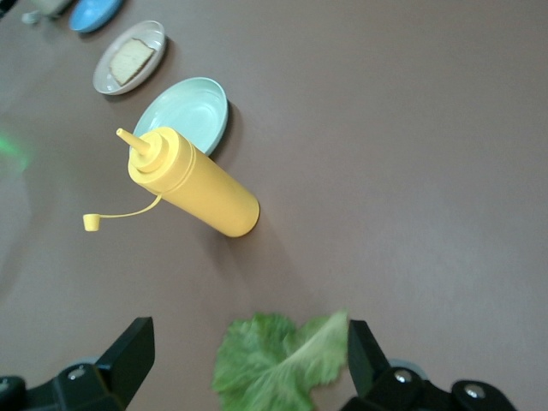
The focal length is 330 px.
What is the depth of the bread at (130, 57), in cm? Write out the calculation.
Actual span ≈ 10.0 cm
Endpoints: (114, 77), (144, 43)
Span in pixels = √((144 - 114)² + (77 - 43)²) = 45 px
Depth = focal length · actual span / span in pixels = 330 · 10.0 / 45 = 73.3 cm
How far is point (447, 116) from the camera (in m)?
0.37
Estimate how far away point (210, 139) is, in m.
0.52
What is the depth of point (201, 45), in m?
0.65
